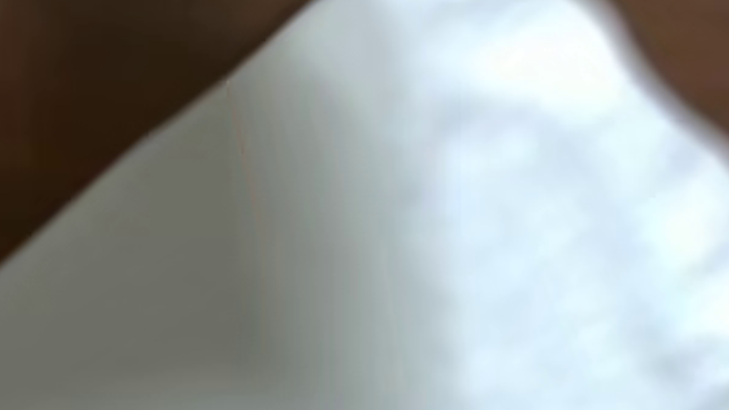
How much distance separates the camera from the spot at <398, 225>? 0.174 m
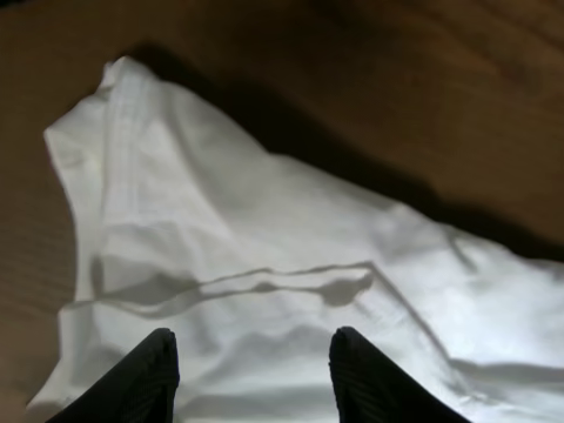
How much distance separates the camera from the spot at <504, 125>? 0.196 m
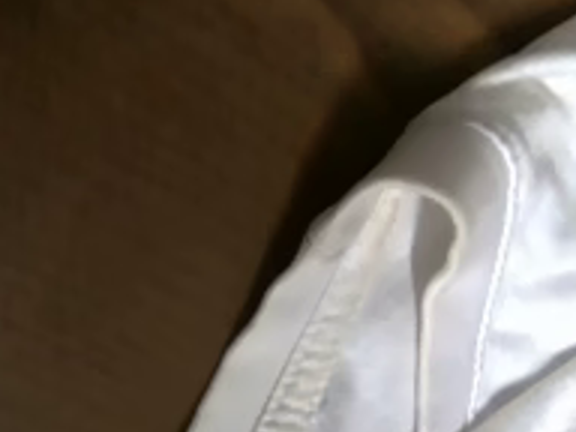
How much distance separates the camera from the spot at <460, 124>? 0.174 m
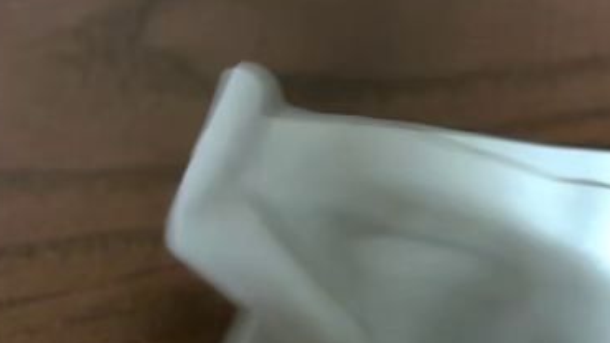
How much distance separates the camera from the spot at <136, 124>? 0.131 m
